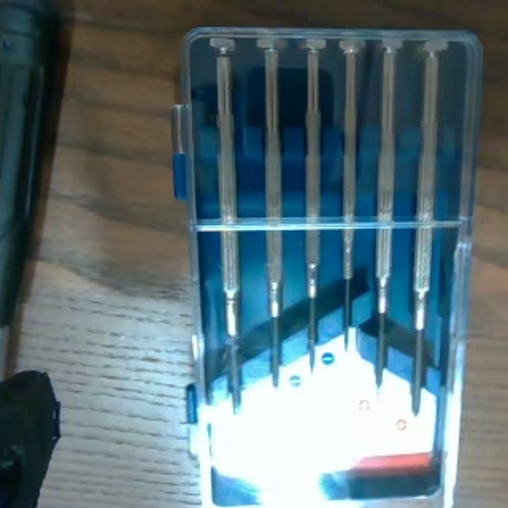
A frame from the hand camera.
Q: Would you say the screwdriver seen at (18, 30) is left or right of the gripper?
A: Left
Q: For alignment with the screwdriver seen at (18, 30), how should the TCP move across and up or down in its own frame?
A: 2.6in to the left; 2.4in up
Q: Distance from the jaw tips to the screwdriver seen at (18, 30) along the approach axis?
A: About 2.2in
